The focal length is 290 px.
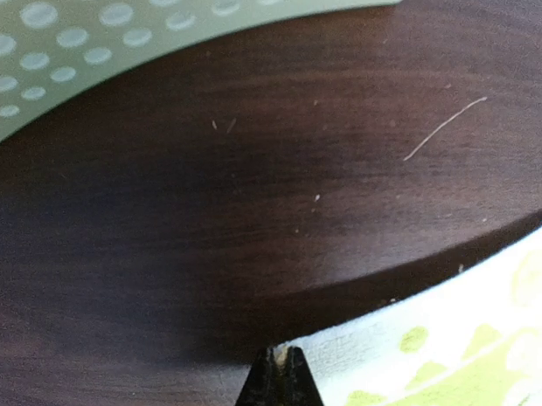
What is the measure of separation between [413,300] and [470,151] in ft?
0.22

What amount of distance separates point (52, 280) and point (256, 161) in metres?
0.11

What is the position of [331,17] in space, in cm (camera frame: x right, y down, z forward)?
(2.4, -7.4, 10.0)

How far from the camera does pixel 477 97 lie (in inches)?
4.03

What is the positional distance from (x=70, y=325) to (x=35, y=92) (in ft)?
0.33

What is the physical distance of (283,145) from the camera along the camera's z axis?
0.10 m

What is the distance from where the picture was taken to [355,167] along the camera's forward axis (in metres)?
0.10

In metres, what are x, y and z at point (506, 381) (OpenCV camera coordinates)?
(0.129, 0.098, 0.104)

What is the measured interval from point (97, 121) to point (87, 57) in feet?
0.10

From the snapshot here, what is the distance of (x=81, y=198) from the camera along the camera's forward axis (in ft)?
0.34

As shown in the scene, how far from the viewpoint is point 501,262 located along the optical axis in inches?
4.03

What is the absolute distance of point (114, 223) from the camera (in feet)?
0.34

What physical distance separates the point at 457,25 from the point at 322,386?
17.2 cm

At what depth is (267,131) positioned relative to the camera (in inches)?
4.04

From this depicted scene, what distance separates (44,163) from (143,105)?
0.05m

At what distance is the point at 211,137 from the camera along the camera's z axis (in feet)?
0.34

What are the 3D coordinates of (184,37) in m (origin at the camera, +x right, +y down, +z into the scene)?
(-0.030, -0.058, 0.089)

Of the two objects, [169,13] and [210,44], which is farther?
[210,44]

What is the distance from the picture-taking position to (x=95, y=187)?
103 mm

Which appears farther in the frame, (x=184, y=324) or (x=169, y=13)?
(x=184, y=324)

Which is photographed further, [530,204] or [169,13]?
[530,204]
